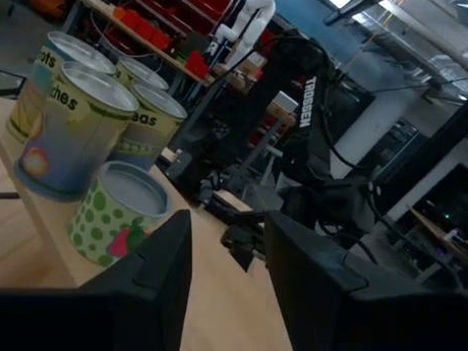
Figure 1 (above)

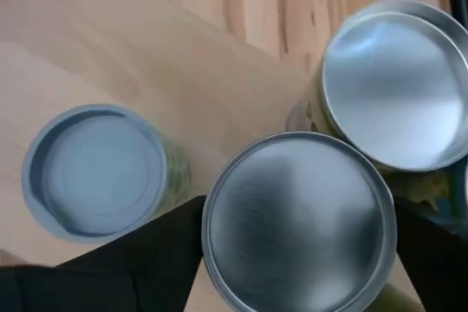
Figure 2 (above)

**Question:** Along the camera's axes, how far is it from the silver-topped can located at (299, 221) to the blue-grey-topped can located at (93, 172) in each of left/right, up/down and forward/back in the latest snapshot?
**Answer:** Left 96 mm, up 14 mm and forward 44 mm.

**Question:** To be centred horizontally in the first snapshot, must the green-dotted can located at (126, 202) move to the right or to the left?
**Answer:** Right.

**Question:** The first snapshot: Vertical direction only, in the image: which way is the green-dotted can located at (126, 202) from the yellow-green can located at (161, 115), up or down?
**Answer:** Down.

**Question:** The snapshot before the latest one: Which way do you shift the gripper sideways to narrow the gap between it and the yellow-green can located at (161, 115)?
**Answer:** Left.

